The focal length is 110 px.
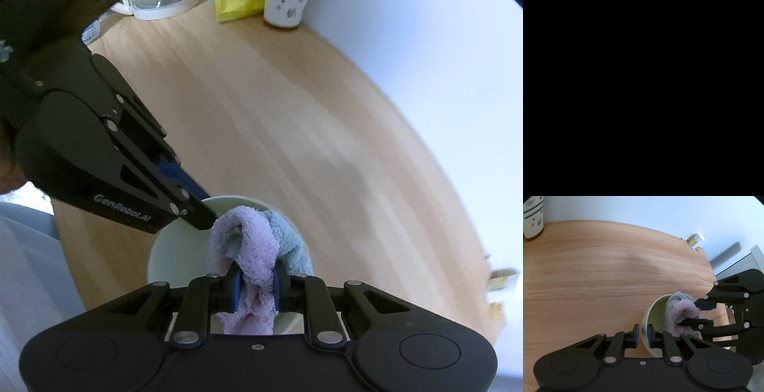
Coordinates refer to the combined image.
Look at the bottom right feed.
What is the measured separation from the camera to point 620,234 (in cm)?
27.9

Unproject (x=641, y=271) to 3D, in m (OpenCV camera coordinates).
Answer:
(-0.005, -0.068, 0.266)

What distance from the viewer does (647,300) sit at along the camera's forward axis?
247 mm

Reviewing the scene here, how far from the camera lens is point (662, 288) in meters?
0.276

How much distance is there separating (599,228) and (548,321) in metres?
0.269

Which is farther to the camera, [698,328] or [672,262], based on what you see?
[672,262]

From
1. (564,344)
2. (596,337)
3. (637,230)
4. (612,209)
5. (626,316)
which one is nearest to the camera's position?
(596,337)

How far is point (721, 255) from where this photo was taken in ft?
1.814

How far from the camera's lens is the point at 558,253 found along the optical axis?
0.616ft

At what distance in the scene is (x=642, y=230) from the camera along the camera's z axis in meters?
0.323

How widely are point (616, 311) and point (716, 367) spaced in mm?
191

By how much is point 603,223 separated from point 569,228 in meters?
0.104

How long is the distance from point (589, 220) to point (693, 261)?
39.3 centimetres

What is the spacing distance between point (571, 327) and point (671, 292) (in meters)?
0.241

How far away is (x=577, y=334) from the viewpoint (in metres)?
0.166

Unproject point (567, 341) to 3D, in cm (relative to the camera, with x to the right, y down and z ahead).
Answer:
(-13.3, 7.3, 15.3)

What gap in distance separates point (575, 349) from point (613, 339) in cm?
3.2

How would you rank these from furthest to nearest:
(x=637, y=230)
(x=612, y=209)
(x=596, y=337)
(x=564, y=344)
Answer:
1. (x=637, y=230)
2. (x=612, y=209)
3. (x=564, y=344)
4. (x=596, y=337)

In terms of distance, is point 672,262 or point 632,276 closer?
point 632,276

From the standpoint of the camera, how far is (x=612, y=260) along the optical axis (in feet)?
0.794

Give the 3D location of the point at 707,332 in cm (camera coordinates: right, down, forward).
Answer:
(9.0, 4.6, 13.6)

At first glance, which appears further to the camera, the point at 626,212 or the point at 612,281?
the point at 626,212

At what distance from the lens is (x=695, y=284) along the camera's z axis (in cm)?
34.4
